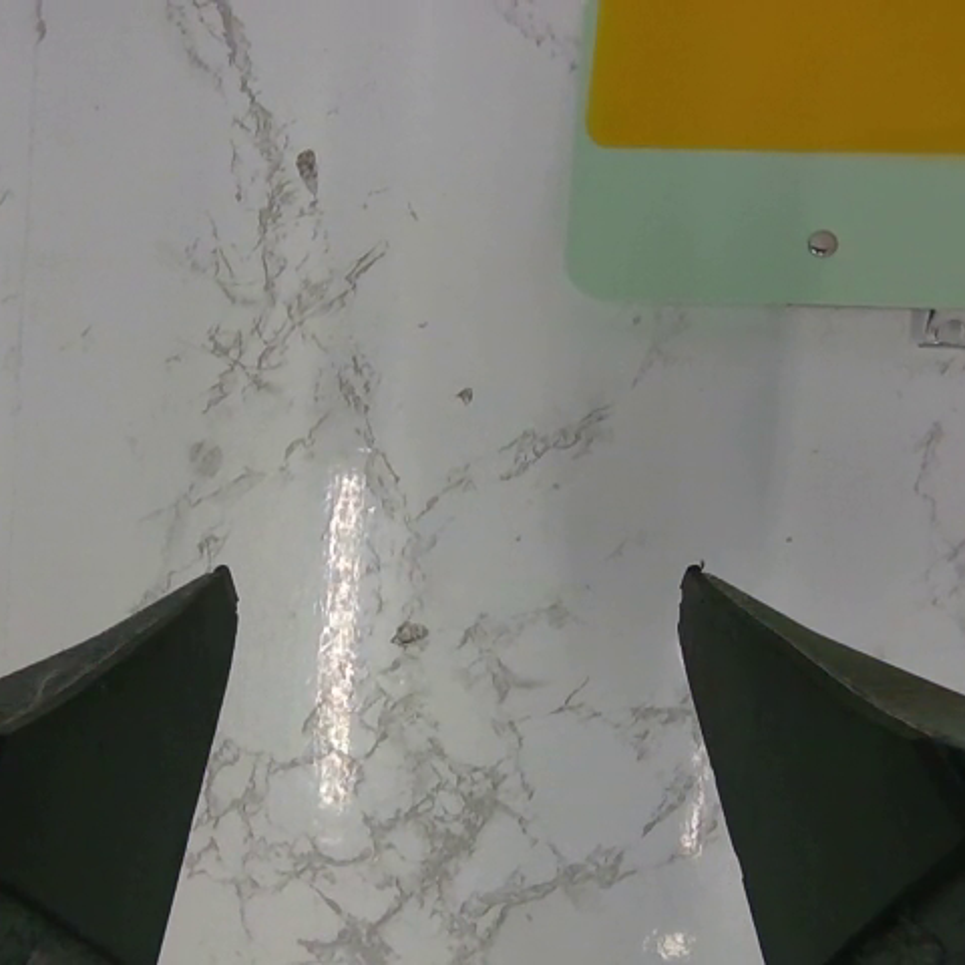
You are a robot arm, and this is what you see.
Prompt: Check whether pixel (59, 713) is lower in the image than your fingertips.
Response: Yes.

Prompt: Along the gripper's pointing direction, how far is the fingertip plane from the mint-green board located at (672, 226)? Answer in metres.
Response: I'd say 0.128 metres.

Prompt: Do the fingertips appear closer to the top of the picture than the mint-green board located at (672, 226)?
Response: No.

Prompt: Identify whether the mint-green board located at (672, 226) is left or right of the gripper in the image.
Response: Right, no doubt.

